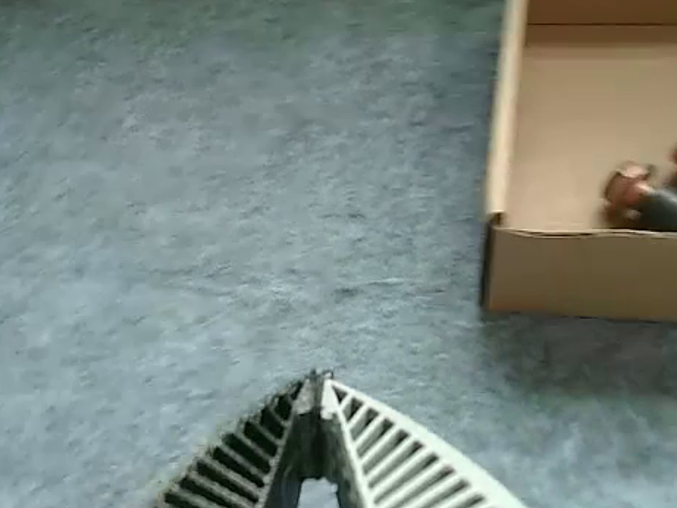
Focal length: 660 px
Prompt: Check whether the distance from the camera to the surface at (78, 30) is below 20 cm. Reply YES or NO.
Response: NO.

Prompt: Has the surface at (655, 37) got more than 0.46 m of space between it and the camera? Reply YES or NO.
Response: NO.

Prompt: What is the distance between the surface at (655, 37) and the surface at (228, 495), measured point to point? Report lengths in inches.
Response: 10.7 in.

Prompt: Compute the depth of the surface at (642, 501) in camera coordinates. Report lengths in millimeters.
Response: 180 mm.

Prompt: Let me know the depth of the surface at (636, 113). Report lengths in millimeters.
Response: 261 mm.

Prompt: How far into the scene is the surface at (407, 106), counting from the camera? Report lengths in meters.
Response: 0.288 m.

